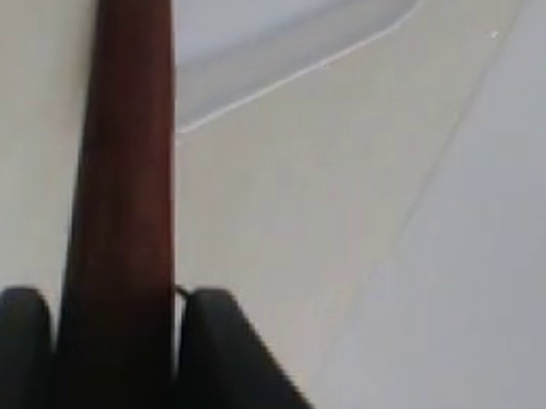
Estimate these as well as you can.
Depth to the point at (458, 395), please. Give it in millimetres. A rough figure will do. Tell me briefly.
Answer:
Roughly 819 millimeters.
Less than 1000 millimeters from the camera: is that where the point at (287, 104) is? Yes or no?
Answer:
yes
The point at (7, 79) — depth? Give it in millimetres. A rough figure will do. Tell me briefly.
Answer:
Approximately 291 millimeters.
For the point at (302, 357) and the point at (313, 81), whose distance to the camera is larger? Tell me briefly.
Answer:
The farther one is the point at (302, 357).
